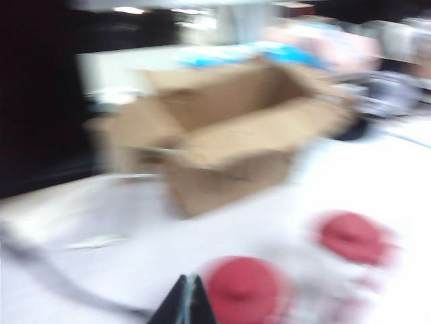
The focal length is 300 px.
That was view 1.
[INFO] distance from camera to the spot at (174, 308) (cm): 8.1
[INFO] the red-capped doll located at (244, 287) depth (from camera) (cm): 20.3
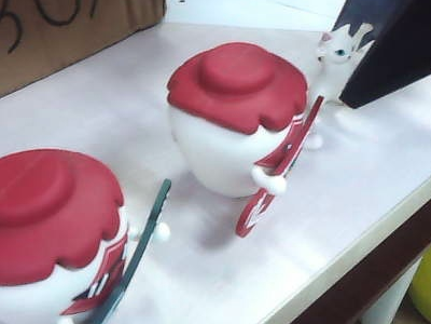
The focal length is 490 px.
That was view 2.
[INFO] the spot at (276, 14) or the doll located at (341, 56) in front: doll located at (341, 56)
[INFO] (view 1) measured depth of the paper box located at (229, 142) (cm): 29.5
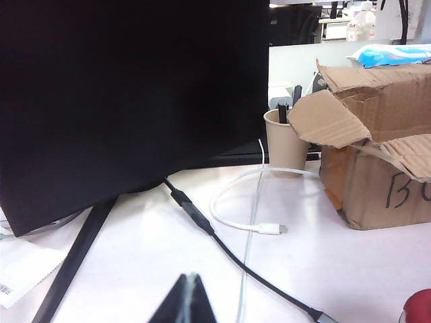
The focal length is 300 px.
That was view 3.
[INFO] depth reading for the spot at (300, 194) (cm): 43.4
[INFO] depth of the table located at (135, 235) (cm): 37.8
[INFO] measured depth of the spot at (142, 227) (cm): 39.2
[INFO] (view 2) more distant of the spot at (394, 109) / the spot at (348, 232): spot at (394, 109)
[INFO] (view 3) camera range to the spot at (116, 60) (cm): 30.9
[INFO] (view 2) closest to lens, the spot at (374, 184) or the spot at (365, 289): spot at (374, 184)
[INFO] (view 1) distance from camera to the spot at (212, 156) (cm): 27.8
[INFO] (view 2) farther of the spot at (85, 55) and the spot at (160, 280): spot at (85, 55)
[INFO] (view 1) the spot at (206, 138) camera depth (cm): 30.1
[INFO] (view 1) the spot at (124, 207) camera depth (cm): 41.9
